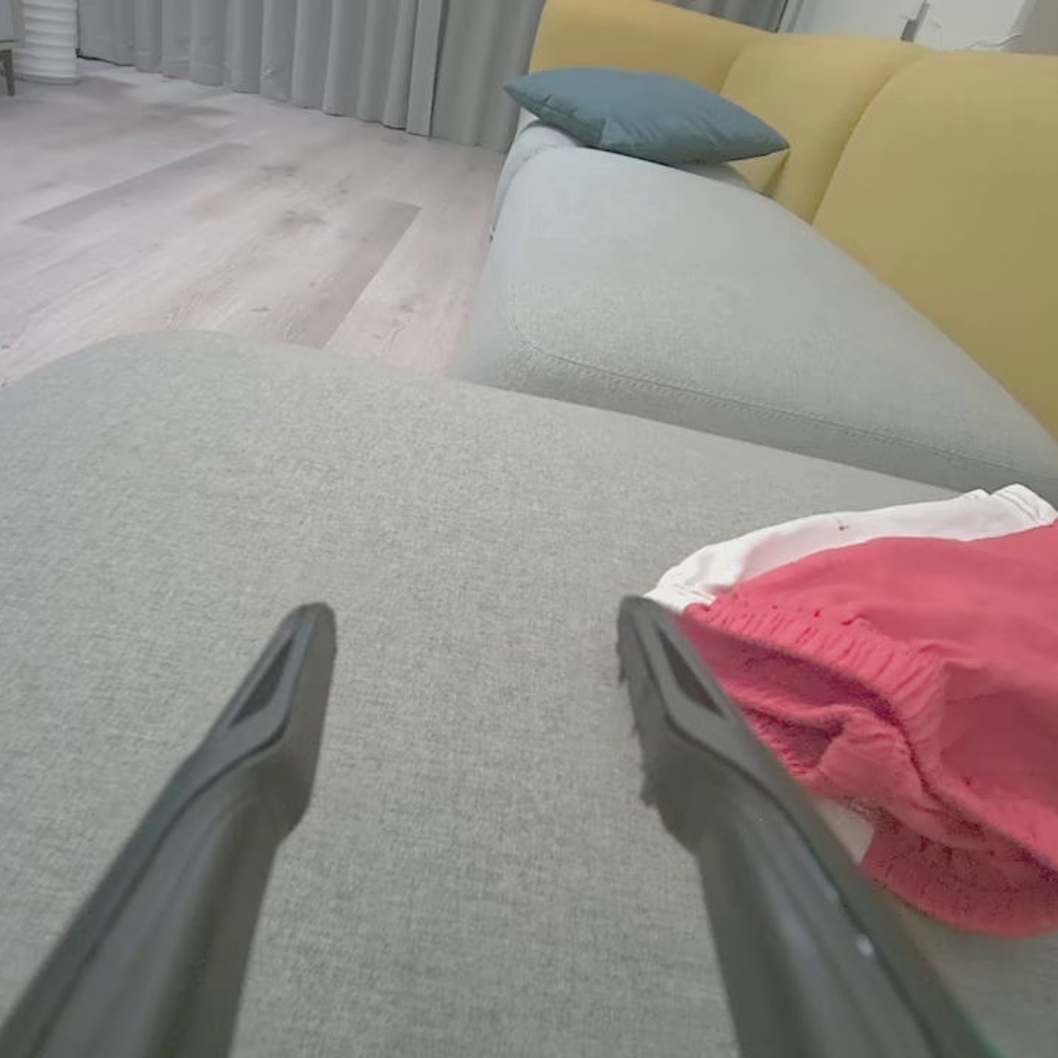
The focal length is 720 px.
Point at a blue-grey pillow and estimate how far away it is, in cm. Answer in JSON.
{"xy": [631, 112], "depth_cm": 146.0}
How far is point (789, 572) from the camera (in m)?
0.254
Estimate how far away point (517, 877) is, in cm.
18.1
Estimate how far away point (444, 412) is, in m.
0.383
